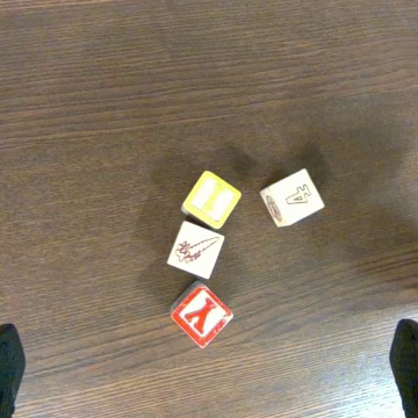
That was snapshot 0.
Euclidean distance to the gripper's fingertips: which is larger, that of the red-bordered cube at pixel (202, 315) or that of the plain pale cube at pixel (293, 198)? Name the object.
The plain pale cube

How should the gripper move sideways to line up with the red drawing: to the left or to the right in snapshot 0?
Left

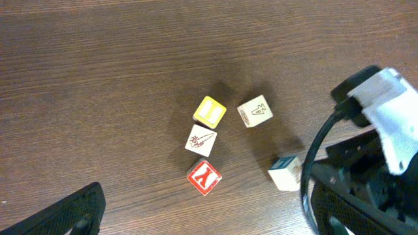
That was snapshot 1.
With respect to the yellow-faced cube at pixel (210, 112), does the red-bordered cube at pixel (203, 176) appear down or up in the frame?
Down

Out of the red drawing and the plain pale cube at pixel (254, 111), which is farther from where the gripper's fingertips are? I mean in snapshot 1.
The plain pale cube

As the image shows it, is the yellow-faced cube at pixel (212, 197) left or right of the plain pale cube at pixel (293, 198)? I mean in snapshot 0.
Left

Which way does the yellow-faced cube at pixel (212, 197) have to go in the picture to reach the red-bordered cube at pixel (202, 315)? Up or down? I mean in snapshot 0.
Down

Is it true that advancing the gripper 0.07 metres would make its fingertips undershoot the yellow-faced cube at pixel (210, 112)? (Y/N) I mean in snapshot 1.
Y

